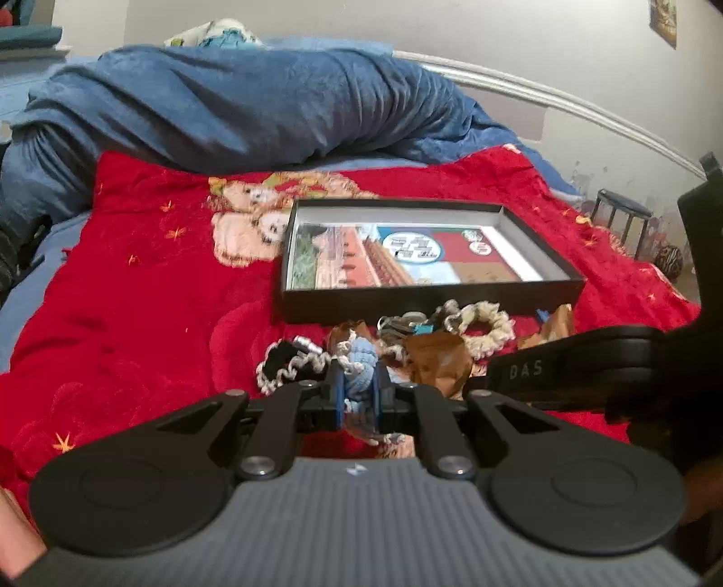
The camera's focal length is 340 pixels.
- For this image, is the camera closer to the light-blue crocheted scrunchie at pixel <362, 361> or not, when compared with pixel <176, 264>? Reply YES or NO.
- YES
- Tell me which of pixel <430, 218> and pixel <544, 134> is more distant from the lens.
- Pixel <544, 134>
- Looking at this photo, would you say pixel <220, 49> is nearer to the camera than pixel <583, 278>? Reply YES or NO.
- NO
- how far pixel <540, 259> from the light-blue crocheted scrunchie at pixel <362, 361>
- 35.8 centimeters
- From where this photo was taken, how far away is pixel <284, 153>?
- 68.2 centimeters
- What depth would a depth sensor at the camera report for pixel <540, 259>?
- 39.9 centimeters
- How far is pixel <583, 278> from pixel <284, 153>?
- 62.0 centimeters
